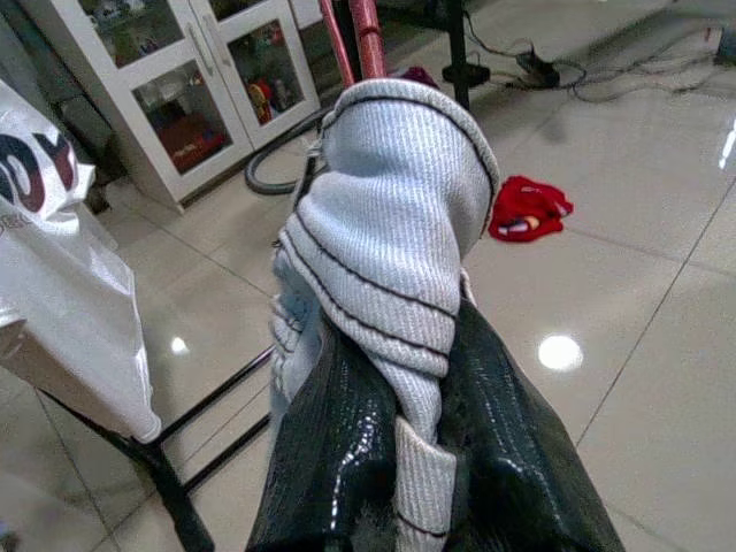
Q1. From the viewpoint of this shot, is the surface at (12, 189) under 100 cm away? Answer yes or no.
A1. Yes.

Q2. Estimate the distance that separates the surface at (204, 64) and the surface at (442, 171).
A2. ~1.706 m.

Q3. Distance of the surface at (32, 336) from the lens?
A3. ~0.576 m.

